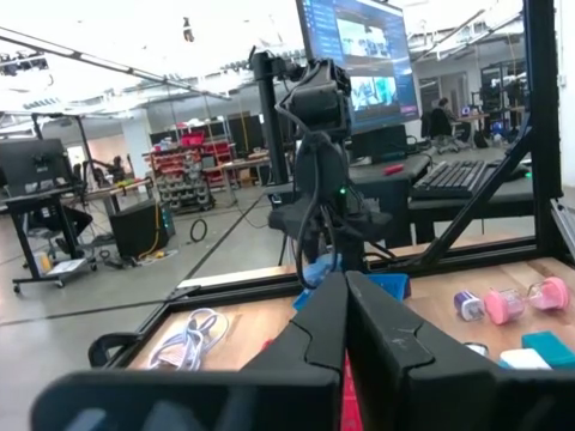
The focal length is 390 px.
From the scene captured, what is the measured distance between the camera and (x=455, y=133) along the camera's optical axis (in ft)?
16.126

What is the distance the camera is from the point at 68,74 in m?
5.049

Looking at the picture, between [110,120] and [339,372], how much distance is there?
19.323 feet

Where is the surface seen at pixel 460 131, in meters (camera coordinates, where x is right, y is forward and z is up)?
(2.264, 4.938, 1.103)

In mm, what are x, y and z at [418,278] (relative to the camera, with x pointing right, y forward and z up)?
(238, 688, -114)

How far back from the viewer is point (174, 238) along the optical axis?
15.928 feet

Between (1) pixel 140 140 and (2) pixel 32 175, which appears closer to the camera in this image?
(2) pixel 32 175

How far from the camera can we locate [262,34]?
5011mm

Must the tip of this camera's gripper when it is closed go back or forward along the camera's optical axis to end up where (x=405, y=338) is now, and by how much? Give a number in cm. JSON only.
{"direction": "back", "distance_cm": 4.3}

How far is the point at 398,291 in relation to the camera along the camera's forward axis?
0.567 meters

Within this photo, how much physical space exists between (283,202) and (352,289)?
3.555 ft

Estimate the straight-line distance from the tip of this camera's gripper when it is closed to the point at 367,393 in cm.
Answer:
3.4

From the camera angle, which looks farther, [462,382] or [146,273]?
[146,273]

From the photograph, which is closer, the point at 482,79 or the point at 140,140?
the point at 482,79

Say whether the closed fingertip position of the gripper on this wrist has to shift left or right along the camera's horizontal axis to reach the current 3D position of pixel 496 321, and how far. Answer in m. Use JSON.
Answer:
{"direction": "right", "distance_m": 0.262}

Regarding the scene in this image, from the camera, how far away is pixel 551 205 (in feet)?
2.112

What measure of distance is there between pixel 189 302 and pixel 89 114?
17.158ft

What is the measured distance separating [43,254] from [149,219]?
3.513ft

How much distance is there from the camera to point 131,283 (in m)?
3.612

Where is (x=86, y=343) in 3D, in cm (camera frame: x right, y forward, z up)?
(-132.2, 261.9, -84.4)

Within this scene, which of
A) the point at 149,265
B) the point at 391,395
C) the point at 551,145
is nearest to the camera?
the point at 391,395

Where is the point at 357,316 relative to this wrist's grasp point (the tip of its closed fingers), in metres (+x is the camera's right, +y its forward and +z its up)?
(-0.001, -0.024, -0.002)

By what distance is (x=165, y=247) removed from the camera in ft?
14.963

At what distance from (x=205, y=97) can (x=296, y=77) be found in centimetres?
441.8

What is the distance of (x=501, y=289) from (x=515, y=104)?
16.784ft

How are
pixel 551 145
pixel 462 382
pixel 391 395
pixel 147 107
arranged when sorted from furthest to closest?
pixel 147 107
pixel 551 145
pixel 391 395
pixel 462 382

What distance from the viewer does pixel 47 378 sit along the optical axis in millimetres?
2253
